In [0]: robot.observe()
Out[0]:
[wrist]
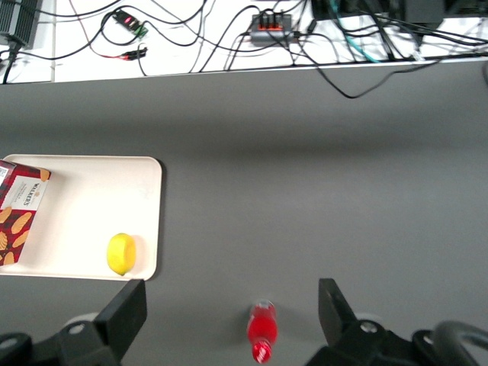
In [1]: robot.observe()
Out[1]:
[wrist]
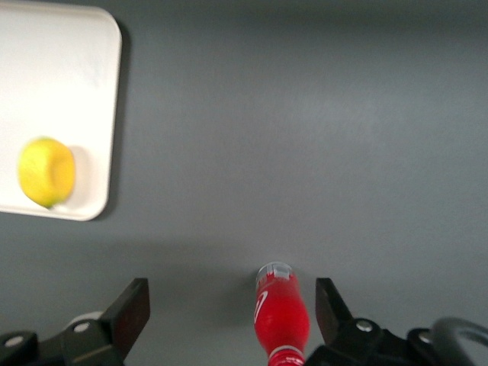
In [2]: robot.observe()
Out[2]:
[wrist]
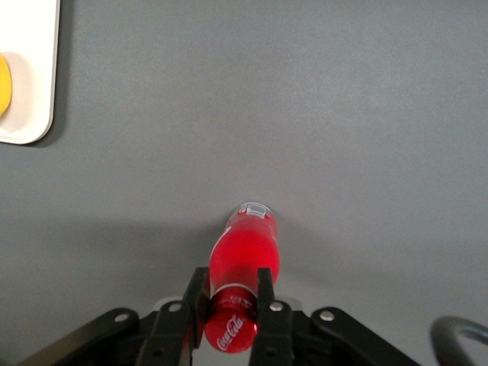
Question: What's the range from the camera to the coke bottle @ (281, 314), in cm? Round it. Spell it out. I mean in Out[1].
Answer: Twenty-six centimetres.

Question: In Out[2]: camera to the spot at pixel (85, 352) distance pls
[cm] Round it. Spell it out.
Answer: Nine centimetres.

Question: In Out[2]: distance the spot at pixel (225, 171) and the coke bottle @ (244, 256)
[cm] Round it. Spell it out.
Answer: Fifteen centimetres.

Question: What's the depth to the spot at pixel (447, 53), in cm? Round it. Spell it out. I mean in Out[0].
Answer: Sixty-five centimetres.

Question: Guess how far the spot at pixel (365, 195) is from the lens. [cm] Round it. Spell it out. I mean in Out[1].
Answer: Thirty-seven centimetres.

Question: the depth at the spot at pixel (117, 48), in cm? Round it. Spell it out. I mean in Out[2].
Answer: Thirty centimetres.

